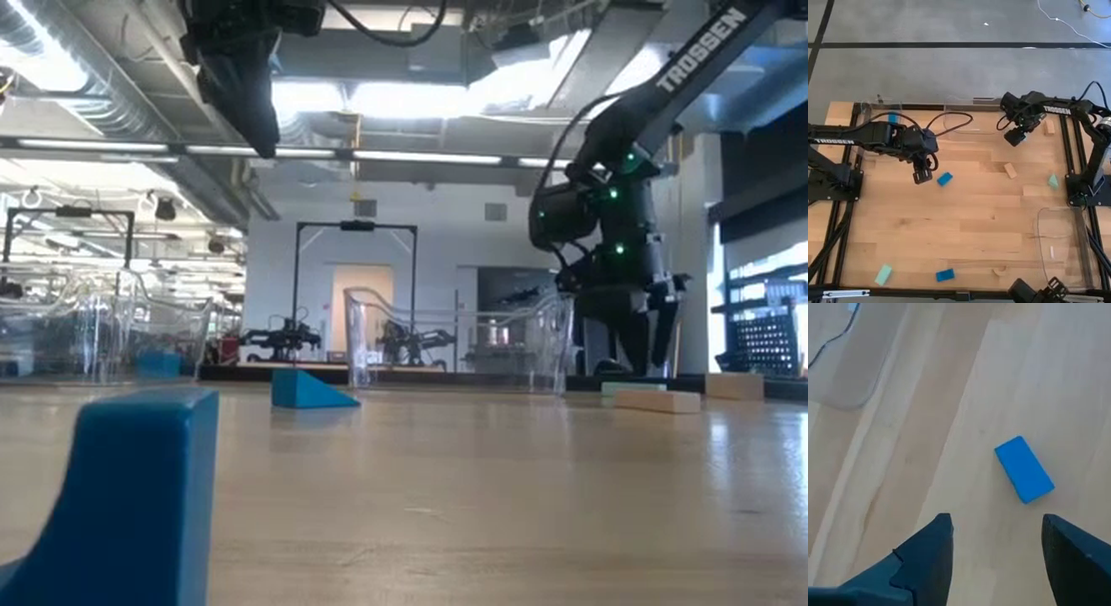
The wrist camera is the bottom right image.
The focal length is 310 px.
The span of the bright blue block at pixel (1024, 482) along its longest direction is 6.5 cm.
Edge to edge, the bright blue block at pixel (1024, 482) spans 3.4 cm.
